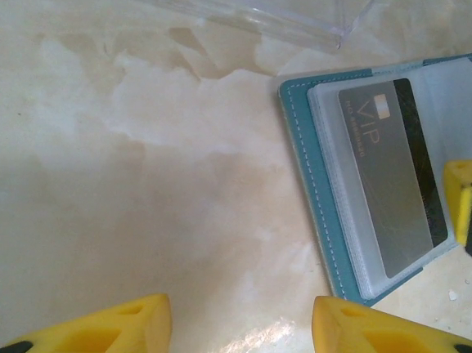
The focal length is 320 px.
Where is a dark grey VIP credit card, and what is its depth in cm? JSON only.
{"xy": [379, 111], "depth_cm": 14.7}
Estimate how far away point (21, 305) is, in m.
0.090
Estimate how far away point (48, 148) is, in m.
0.097
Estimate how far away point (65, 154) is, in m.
0.099
